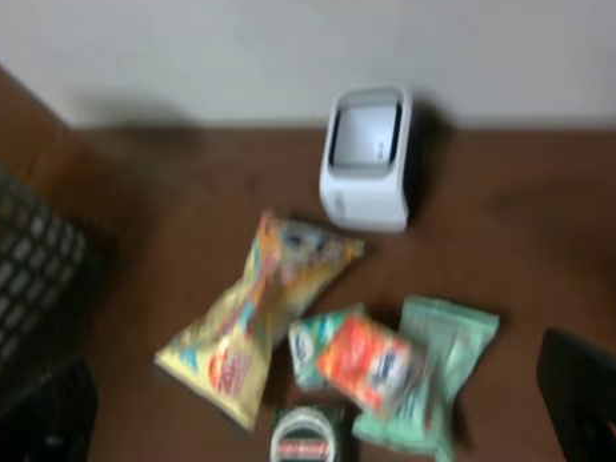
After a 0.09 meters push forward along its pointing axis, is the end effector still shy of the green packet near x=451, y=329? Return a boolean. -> True
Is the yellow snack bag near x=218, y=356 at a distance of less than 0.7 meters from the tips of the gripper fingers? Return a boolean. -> True
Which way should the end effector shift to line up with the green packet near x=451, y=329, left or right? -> right
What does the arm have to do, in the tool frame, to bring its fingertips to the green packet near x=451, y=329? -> 0.112 meters right, 0.143 meters down, 0.197 meters forward
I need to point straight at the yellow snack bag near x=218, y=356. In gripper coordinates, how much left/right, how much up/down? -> 0.075 meters left, 0.186 meters down
